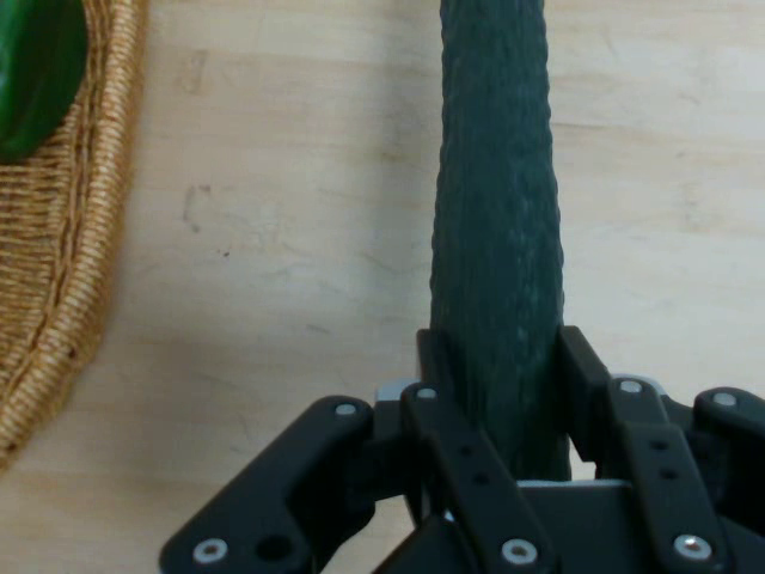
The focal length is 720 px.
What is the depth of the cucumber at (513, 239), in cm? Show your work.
Physical size ≈ 3.5 cm
Endpoints: (432, 241), (560, 238)
Apparent size = √((560 - 432)² + (241 - 238)²) = 128 px
Depth = focal length · physical size / apparent size = 720 · 3.5 / 128 = 19.7 cm
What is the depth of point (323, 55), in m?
0.34
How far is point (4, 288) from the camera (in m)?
0.30
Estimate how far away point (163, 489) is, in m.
0.28
